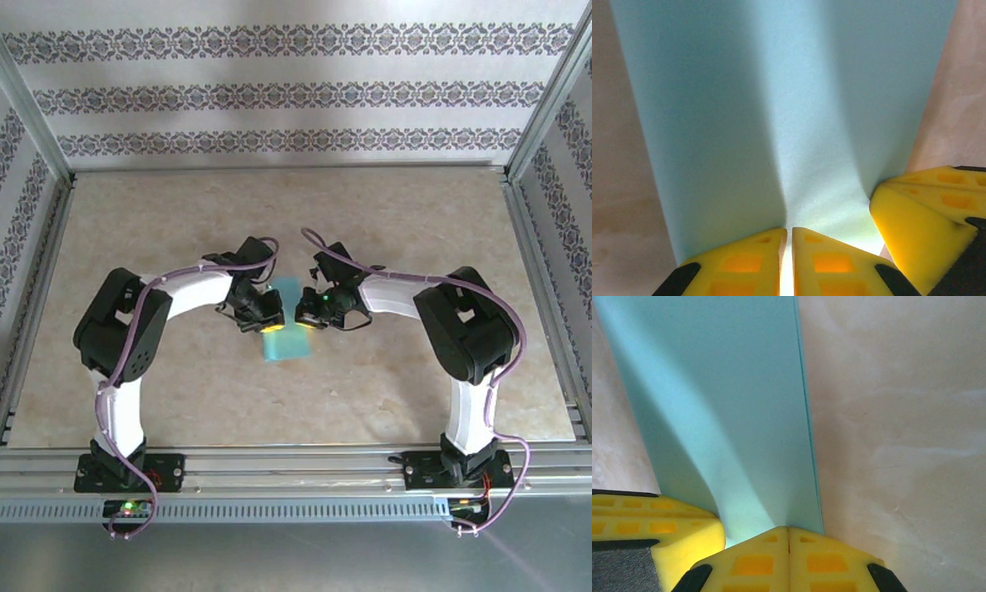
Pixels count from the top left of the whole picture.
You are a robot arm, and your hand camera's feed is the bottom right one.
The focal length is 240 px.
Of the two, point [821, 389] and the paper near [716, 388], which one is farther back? the paper near [716, 388]
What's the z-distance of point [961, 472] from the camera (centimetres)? about 4.9cm
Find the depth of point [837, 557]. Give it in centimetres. about 6.9cm
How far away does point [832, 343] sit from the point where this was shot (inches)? about 2.2in
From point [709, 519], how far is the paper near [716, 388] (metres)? about 0.060m
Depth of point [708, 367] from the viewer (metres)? about 0.081m
